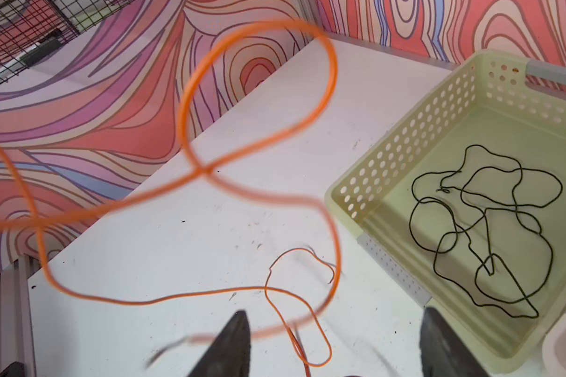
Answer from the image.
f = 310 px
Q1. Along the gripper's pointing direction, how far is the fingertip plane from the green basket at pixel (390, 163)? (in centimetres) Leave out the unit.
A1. 27.8

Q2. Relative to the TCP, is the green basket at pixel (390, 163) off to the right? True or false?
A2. True

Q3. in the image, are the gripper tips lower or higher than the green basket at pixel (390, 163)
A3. Lower

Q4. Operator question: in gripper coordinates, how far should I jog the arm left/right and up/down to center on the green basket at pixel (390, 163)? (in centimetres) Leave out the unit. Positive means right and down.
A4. [7.9, 10.5]

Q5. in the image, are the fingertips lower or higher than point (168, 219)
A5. Lower

